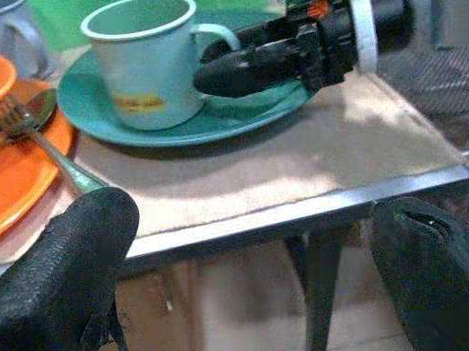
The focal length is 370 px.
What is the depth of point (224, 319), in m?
0.84
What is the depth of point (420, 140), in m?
0.25
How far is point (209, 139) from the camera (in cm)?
23.3
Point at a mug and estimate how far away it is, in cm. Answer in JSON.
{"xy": [142, 34], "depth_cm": 23.1}
